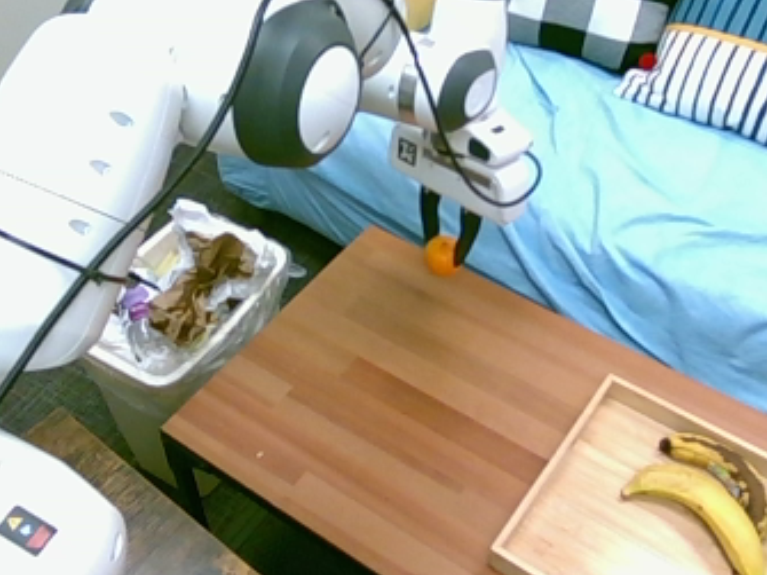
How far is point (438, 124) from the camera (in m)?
0.960
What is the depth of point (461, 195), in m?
1.128
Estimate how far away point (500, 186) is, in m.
1.065
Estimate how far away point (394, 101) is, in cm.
96.6
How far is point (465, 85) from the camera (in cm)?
94.1
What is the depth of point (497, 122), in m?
1.073
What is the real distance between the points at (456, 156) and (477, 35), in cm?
16.5
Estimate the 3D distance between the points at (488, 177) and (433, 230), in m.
0.148
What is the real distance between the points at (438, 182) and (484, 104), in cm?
18.0
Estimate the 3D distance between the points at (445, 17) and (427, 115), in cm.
11.3
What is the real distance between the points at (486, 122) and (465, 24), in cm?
13.2
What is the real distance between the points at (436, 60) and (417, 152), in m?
0.216
